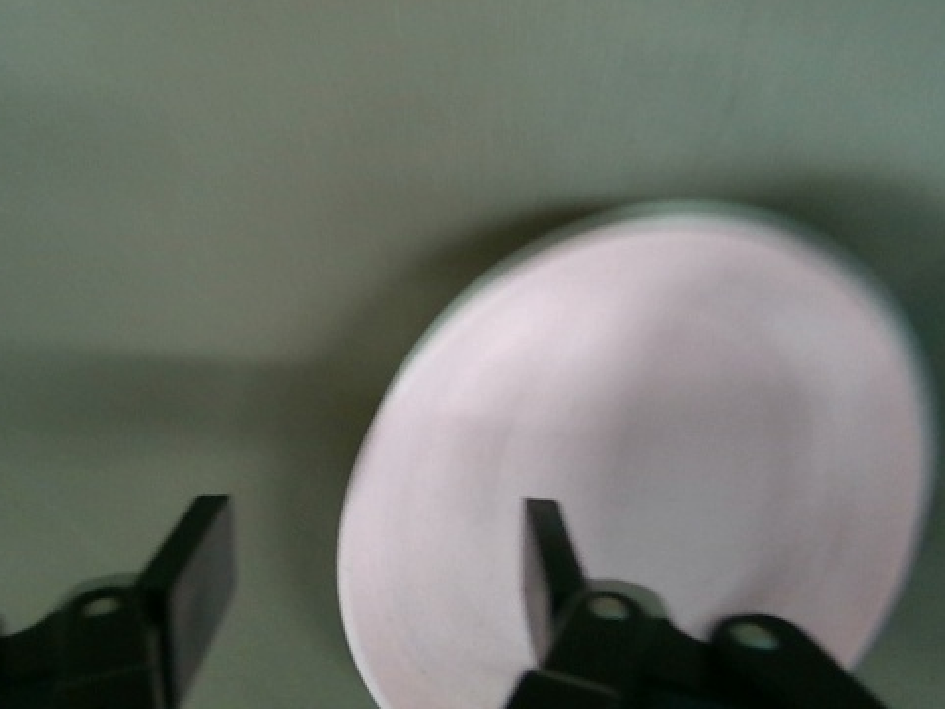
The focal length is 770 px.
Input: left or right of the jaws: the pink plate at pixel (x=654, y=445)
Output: right
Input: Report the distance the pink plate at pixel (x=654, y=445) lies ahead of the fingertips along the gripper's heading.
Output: 7.4 cm
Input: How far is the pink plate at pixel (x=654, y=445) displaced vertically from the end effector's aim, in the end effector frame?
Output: 0.3 cm up
